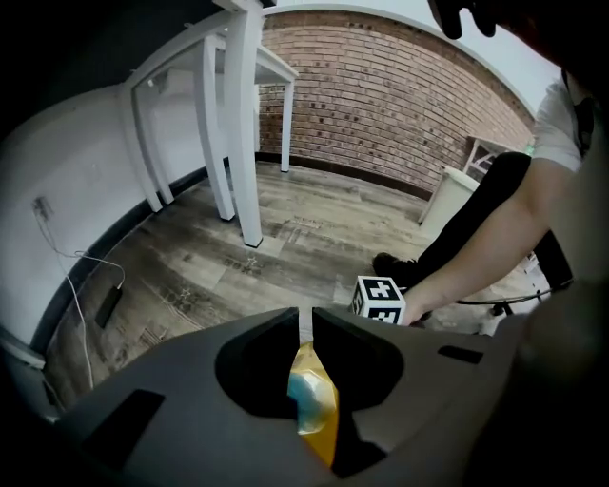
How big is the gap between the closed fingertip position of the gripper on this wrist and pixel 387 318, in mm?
144

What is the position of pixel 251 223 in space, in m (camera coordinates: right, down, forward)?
(-0.170, -0.054, 0.452)

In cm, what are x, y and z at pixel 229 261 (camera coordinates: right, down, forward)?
(-26.3, 7.7, 47.5)

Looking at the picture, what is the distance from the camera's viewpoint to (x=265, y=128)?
3.689 ft

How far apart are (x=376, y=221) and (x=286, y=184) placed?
0.639 metres

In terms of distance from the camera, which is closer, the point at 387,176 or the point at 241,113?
the point at 241,113

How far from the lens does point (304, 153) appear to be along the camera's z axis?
121.0 centimetres

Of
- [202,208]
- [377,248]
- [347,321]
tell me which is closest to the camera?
[347,321]

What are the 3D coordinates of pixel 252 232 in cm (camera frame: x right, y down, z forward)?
(-17.7, -2.5, 47.9)

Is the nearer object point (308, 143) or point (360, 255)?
point (360, 255)

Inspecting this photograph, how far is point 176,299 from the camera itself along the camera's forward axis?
342mm

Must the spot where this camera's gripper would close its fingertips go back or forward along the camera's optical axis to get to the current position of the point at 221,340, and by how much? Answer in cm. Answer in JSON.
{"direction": "back", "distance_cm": 6.1}

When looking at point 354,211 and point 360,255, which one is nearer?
point 360,255

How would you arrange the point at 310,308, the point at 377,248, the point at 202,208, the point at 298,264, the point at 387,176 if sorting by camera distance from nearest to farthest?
the point at 310,308 < the point at 298,264 < the point at 377,248 < the point at 202,208 < the point at 387,176

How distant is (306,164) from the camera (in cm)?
125.2

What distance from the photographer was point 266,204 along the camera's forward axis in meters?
0.759

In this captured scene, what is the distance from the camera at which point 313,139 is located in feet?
3.632

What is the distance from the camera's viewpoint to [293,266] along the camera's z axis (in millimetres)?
489

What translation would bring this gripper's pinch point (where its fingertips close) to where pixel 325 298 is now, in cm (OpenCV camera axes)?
(5.9, 12.6, 30.8)

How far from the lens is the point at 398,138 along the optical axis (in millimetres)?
905

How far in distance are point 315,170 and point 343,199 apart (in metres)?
0.541

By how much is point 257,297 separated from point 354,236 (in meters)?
0.479

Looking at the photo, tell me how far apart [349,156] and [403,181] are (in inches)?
21.88

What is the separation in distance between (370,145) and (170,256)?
149.5cm

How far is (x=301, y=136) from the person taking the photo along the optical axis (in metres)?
1.114

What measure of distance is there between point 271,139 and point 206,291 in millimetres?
1369

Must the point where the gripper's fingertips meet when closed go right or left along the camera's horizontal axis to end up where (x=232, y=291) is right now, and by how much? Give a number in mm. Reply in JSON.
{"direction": "left", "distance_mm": 225}
